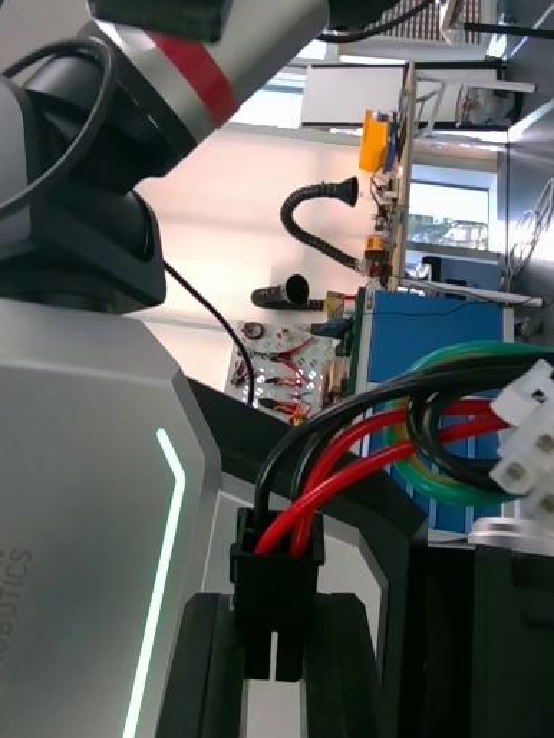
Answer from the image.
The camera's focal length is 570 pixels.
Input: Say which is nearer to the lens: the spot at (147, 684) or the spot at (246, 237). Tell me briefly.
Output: the spot at (147, 684)
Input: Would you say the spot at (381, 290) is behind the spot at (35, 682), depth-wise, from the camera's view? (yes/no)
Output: Yes
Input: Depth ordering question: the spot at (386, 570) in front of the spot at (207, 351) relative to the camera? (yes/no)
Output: Yes
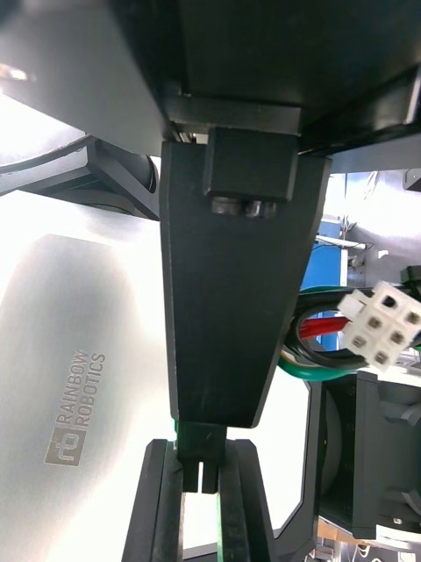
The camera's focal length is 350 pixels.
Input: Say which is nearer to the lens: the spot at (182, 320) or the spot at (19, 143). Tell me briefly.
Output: the spot at (182, 320)
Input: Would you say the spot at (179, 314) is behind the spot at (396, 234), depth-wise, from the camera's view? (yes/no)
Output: No
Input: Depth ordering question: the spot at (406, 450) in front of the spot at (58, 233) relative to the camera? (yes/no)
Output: No
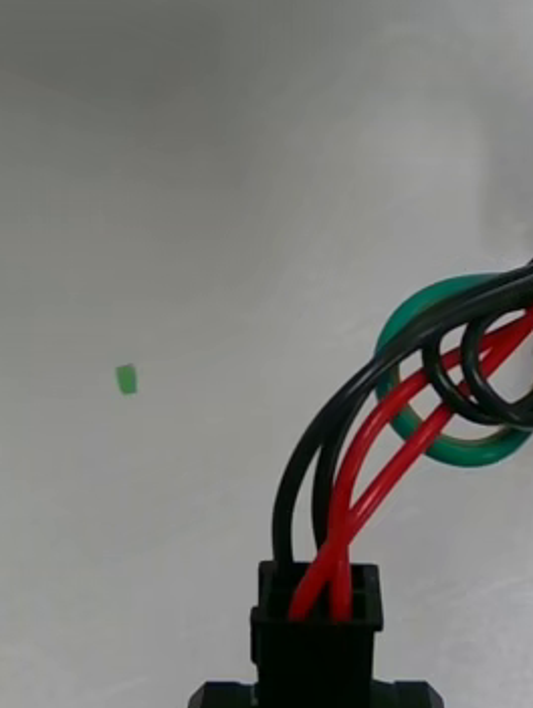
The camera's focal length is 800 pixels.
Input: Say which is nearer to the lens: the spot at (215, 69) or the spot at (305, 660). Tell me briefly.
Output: the spot at (305, 660)
